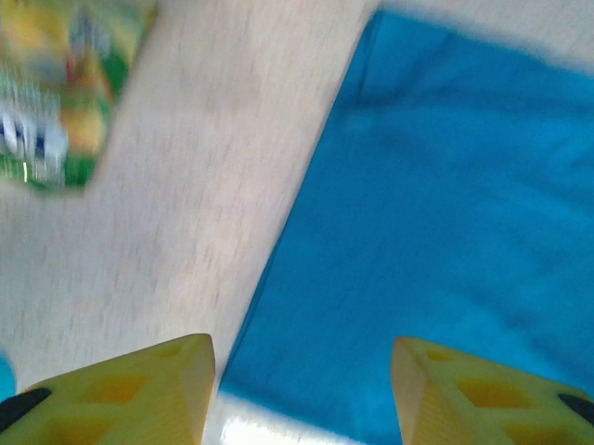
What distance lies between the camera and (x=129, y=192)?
0.275m

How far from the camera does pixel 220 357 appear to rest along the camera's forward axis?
269 mm

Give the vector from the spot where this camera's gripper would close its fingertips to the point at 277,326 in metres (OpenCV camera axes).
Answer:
(-0.016, 0.044, 0.178)

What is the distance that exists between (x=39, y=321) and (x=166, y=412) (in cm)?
26.6

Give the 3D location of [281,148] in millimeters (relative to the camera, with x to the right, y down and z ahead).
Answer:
(-12, -57, 282)

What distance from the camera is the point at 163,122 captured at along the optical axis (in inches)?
11.03

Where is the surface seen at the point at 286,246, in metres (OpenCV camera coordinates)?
(-0.008, 0.018, 0.275)

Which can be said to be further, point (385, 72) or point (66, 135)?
point (385, 72)

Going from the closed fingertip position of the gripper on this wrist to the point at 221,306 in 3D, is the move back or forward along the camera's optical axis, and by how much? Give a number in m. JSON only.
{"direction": "forward", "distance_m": 0.179}

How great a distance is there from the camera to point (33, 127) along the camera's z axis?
256 millimetres

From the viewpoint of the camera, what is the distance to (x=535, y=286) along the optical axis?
27.7cm

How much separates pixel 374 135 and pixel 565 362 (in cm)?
22.7

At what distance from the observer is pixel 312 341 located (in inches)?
10.65

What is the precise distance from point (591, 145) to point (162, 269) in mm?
349

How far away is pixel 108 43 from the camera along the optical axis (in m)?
0.259

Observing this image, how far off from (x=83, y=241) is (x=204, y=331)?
4.52 inches

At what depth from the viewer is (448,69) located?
28.7 centimetres

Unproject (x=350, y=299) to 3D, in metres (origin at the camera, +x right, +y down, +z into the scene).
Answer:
(0.040, 0.059, 0.273)

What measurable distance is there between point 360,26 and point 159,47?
16.2cm

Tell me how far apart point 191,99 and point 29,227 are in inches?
6.19

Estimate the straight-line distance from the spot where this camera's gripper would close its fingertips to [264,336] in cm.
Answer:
18.6

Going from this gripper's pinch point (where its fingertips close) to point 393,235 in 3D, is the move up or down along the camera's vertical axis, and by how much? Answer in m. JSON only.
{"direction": "up", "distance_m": 0.024}

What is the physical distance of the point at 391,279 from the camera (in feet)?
0.902
